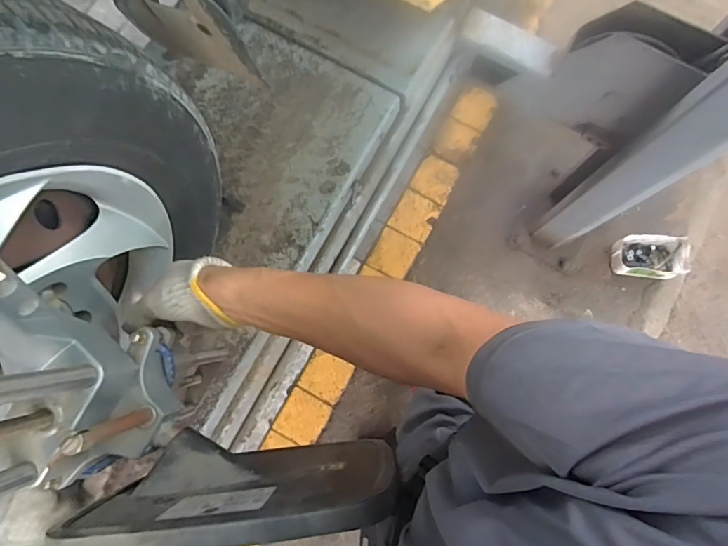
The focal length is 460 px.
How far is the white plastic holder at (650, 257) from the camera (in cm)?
150.0
